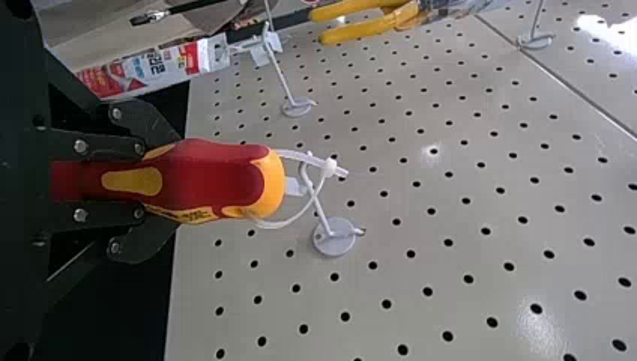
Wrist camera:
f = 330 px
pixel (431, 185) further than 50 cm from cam No.
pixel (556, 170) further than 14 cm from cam Yes.
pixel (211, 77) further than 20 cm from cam Yes.
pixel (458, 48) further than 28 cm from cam Yes.
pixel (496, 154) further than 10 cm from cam Yes.
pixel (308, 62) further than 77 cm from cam No.
